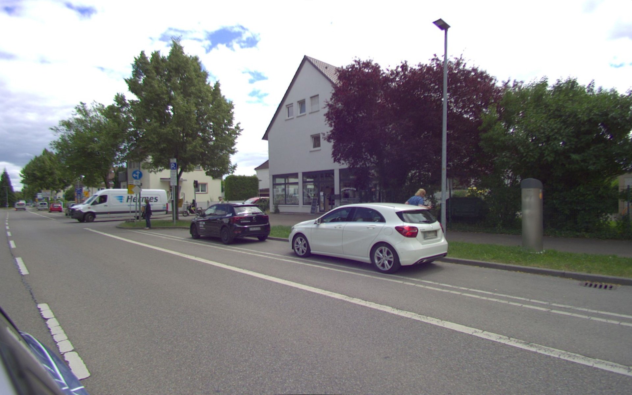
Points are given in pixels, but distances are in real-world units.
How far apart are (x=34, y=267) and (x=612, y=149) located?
15.6 m

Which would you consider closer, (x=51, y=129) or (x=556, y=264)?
(x=556, y=264)

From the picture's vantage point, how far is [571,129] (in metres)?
9.54

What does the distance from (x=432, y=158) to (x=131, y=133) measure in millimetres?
17986

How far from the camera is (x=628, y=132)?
9.37 meters

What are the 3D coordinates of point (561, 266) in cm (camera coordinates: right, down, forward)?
(500, 136, 655)

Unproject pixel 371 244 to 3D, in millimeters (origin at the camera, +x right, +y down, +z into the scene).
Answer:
(1283, 983, 6929)

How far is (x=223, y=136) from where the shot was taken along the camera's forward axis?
911 inches

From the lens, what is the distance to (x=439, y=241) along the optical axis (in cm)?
690

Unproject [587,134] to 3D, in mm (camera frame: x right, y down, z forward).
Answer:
(8004, -1744, 9527)

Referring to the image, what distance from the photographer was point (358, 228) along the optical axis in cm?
722

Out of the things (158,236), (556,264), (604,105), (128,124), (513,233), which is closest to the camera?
(556,264)

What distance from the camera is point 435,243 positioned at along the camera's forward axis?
22.2 feet

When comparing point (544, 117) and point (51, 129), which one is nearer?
point (544, 117)

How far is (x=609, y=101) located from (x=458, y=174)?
4.63m

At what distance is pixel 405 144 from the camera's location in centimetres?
1235

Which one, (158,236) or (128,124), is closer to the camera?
(158,236)

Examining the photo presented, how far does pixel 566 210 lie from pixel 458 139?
13.5 feet

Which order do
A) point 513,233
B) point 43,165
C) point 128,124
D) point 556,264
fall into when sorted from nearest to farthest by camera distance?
point 556,264 < point 513,233 < point 128,124 < point 43,165

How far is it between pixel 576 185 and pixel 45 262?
15858 millimetres

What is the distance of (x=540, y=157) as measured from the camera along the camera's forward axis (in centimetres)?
1015

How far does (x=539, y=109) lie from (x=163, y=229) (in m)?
18.7

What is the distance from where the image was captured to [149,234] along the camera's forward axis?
16.2 metres
